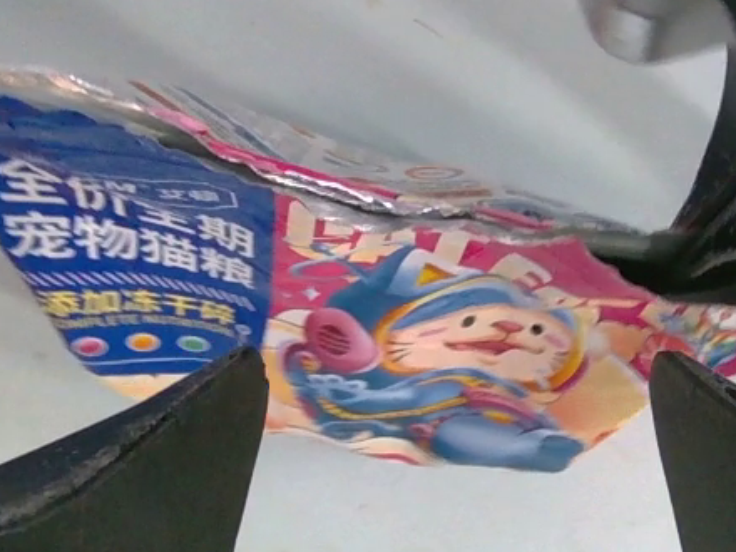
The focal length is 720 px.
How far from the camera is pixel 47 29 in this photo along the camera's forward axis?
0.50 meters

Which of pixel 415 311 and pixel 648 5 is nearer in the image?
pixel 648 5

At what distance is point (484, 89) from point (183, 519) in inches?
18.03

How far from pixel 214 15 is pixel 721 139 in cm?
42.5

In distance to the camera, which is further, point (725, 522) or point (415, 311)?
point (415, 311)

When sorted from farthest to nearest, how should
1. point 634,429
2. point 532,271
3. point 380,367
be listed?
point 634,429
point 380,367
point 532,271

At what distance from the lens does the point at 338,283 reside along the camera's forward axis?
0.809ft

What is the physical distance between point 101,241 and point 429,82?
1.045 feet

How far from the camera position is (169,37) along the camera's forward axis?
50.3cm

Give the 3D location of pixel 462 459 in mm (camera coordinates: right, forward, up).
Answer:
(45, 336, -86)

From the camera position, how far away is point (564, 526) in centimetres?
45.8

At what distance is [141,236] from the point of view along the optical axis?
25.4 centimetres

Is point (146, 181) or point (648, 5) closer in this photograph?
point (648, 5)

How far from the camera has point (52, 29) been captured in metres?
0.50

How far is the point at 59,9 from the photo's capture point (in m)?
0.50

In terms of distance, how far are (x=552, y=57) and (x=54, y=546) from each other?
0.52m

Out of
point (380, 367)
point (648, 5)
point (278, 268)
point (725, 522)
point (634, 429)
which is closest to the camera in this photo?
point (648, 5)

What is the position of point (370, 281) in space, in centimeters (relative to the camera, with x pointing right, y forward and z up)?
(0.2, 24.1, -0.2)

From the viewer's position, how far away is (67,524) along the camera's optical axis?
81mm

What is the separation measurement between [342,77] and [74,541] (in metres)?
0.46

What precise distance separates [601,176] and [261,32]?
263 mm

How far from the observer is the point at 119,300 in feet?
0.92

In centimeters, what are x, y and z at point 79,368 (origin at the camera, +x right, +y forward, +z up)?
(-17.0, 45.3, -5.5)
